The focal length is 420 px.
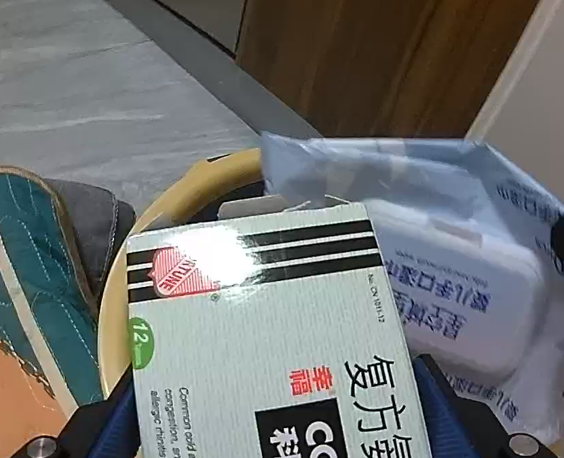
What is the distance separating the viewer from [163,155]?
2.070 feet

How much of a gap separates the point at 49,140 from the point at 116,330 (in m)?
0.573

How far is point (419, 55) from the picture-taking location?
1.349 ft

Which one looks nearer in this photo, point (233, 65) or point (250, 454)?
point (250, 454)

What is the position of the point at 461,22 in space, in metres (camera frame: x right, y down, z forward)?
(0.179, -0.211, 0.356)

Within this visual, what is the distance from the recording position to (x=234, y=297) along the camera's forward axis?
4.11 inches

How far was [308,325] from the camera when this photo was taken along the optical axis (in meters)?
0.101

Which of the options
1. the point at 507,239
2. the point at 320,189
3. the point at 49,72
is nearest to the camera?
the point at 507,239

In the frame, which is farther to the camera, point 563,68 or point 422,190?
point 563,68

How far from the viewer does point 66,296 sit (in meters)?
0.203

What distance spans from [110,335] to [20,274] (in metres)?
0.080

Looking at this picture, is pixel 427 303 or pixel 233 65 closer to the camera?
pixel 427 303

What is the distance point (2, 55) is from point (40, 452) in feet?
3.364

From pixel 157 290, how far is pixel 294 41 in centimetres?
52.4

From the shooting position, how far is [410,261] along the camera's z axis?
0.170 m

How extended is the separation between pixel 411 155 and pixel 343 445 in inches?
4.95

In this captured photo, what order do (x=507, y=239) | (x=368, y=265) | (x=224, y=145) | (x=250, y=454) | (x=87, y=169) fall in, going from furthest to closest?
1. (x=224, y=145)
2. (x=87, y=169)
3. (x=507, y=239)
4. (x=368, y=265)
5. (x=250, y=454)

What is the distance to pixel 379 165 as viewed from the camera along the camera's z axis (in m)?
0.174

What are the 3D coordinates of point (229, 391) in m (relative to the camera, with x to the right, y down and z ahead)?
(-0.013, 0.038, 0.093)

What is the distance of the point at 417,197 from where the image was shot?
17.3 centimetres

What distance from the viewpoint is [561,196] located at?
0.248 meters

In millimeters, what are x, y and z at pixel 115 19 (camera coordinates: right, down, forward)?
(-436, -563, 946)
